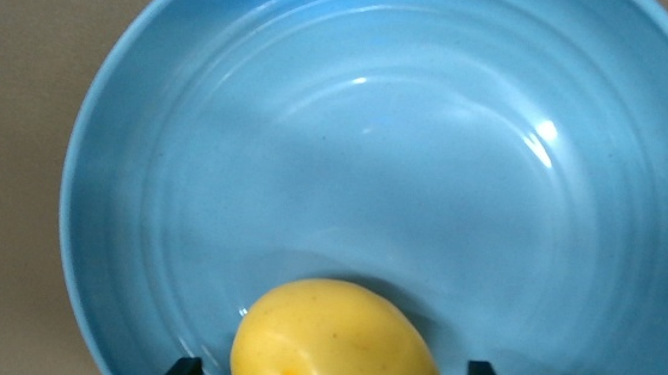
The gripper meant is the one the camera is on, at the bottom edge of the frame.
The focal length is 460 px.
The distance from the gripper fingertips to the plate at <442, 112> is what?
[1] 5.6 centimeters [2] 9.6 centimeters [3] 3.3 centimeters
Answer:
[2]
